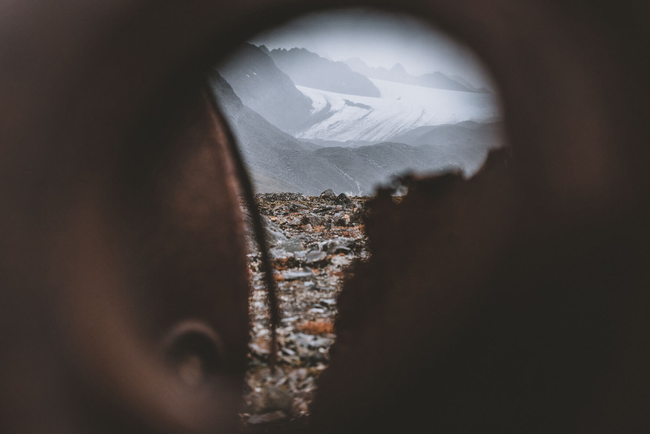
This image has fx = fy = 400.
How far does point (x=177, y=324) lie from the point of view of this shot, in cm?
211 cm
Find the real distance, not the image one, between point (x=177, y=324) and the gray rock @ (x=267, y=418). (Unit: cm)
68 cm
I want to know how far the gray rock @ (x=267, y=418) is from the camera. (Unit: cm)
209 cm
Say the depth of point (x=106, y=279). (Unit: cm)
187 cm
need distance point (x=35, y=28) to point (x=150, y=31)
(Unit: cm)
47 cm
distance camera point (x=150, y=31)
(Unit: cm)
177 cm
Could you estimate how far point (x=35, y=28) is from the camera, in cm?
171 cm
